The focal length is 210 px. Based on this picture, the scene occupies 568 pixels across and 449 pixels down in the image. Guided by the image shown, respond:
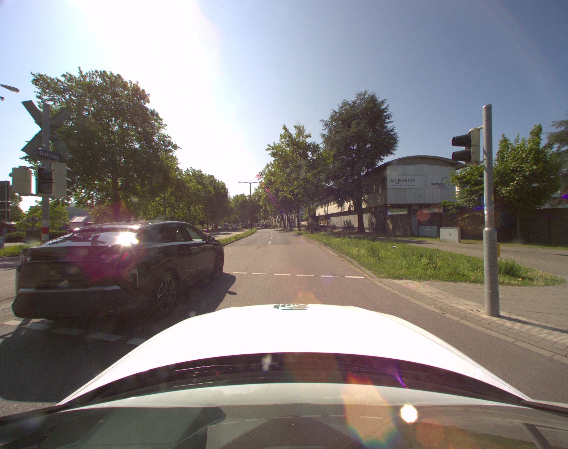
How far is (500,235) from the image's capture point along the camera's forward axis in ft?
54.8

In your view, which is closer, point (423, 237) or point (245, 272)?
point (245, 272)

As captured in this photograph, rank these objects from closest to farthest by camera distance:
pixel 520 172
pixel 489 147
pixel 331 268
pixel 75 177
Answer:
pixel 489 147
pixel 331 268
pixel 520 172
pixel 75 177

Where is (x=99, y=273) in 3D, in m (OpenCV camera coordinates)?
(-2.17, 0.57, 2.45)

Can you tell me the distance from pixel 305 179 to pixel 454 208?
44.2 feet

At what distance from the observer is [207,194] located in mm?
49057

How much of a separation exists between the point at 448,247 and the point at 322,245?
7185 millimetres

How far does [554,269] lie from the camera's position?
678 cm

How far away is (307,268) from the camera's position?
711 centimetres

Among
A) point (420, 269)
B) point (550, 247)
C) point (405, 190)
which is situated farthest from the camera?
point (405, 190)

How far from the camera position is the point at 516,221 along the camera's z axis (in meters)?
14.5

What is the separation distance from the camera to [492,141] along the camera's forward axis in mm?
3429

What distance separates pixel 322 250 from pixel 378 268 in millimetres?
5326

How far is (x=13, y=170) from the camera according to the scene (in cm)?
444

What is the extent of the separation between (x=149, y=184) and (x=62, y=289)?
2729cm

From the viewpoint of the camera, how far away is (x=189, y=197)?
36.0 metres

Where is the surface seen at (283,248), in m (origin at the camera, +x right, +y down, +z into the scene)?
(-0.28, 1.52, 12.76)

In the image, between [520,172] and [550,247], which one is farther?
[520,172]

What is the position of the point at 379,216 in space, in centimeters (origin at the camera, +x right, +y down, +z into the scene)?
(1261, -85, 2930)

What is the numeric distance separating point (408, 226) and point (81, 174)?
106 ft

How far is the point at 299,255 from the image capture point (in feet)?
33.2

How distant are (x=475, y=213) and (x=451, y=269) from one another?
44.4 ft

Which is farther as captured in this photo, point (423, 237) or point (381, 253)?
point (423, 237)
